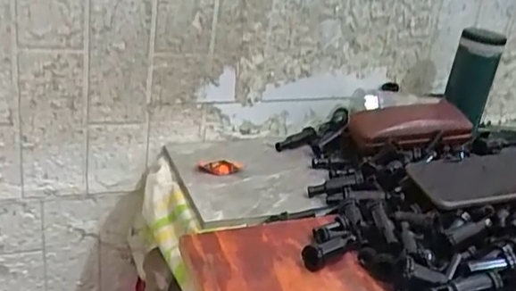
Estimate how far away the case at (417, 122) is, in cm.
69.4
